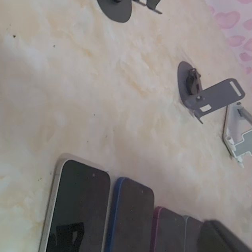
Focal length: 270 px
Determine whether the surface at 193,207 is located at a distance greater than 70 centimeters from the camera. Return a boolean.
False
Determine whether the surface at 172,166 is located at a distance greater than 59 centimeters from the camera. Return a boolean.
False
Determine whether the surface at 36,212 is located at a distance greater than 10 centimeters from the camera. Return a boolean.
True
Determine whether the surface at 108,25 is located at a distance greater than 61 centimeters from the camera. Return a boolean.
False
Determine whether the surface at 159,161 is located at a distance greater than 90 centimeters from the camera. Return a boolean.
False
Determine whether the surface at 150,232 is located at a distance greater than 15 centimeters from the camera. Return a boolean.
True
